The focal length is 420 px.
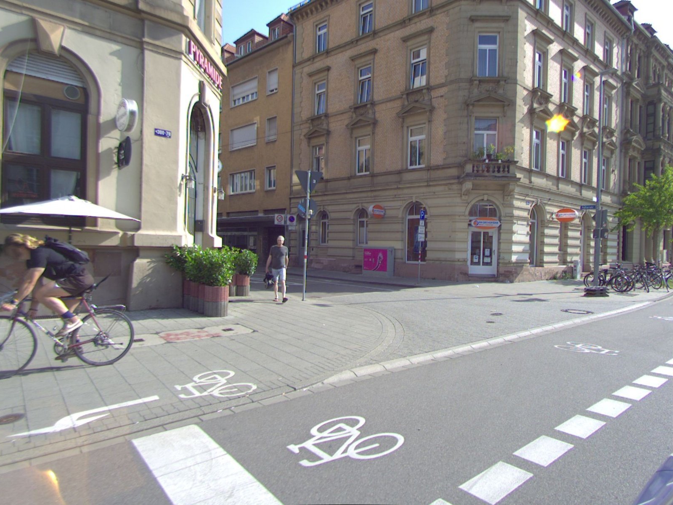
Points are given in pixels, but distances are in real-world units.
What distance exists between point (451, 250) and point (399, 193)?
13.2ft

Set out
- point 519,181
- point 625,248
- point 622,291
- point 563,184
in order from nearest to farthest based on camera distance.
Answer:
point 622,291 → point 519,181 → point 563,184 → point 625,248

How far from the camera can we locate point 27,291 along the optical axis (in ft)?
15.5

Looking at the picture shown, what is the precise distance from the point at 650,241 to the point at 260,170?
2945 centimetres

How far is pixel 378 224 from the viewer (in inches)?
878

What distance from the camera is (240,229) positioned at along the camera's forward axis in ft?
121

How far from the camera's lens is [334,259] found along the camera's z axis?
24356 mm

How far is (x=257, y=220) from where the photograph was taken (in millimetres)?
29491

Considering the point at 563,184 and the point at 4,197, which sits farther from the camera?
the point at 563,184

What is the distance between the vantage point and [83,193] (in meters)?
8.77

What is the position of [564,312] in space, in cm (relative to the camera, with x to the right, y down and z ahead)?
(567, 143, 1022)

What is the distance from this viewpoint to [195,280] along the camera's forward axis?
30.2 ft

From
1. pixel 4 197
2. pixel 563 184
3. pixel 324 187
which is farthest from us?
pixel 324 187

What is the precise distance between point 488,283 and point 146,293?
13.8 metres

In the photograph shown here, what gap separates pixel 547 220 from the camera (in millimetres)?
20908

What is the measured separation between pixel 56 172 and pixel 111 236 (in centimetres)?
160

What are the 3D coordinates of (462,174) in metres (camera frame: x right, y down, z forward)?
(5.83, -3.48, 19.07)

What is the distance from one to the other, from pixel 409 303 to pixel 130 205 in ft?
24.3

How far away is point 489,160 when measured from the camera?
1817 cm

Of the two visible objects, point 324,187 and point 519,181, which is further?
point 324,187

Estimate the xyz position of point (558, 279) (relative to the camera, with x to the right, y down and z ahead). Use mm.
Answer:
(11141, 1287, 20609)

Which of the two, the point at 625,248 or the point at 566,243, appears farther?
the point at 625,248

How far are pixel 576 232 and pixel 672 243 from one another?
1877 centimetres
